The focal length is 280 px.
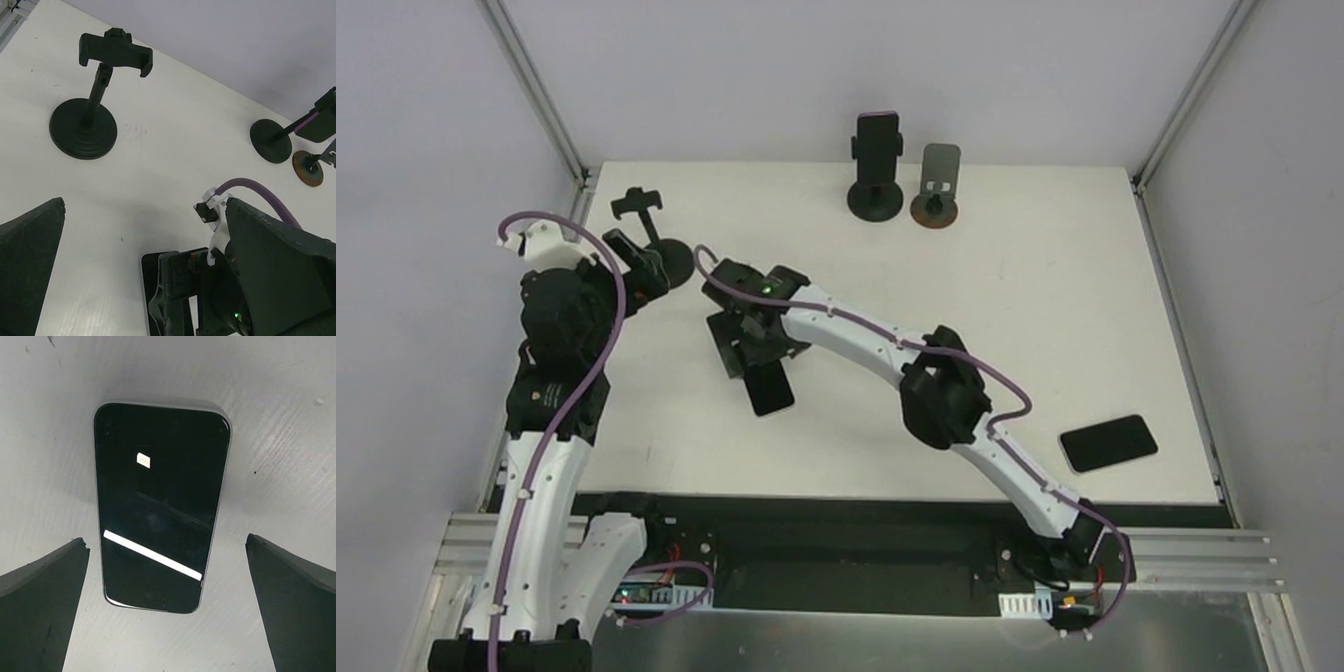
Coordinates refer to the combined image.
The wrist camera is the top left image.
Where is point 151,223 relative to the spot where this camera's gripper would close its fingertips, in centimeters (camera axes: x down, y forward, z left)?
(7.1, 29.9, 1.5)

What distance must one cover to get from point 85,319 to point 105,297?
3.7 centimetres

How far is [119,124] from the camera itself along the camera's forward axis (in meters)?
0.496

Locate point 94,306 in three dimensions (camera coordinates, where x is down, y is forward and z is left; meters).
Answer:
(0.188, 0.362, 0.100)

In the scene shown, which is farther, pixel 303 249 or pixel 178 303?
pixel 178 303

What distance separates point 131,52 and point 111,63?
25 mm

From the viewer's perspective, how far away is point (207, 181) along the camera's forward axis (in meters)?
0.532

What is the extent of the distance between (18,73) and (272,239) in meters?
0.491

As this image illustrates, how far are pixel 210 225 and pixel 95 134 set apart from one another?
24.5cm

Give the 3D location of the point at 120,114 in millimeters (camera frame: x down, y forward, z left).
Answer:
(-99, 506, 89)

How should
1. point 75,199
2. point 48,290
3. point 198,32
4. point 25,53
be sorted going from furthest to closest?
point 198,32 > point 25,53 > point 75,199 > point 48,290

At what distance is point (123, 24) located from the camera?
57.7 cm

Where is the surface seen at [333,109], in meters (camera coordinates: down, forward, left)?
(-0.098, 0.481, -0.278)

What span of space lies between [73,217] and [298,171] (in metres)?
0.514

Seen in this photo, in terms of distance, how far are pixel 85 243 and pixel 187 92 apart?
15.15 inches

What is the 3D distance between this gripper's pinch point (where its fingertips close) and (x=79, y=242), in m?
0.278

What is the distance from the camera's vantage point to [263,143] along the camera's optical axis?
628 millimetres

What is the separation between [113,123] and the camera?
1.560 ft

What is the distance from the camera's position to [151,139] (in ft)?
1.687

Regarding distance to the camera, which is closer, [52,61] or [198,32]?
[52,61]

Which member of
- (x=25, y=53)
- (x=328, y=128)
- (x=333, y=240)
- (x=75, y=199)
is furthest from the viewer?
(x=333, y=240)

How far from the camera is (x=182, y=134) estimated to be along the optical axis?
553 millimetres

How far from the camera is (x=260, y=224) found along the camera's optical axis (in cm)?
10.6

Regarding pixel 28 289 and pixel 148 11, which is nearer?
pixel 28 289

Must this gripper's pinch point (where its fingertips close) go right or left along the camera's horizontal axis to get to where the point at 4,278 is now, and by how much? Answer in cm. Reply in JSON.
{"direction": "left", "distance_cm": 4.0}

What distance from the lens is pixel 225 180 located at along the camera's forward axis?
1.814ft

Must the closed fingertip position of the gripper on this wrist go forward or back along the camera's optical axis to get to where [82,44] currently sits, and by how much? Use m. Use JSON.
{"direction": "forward", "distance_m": 0.119}
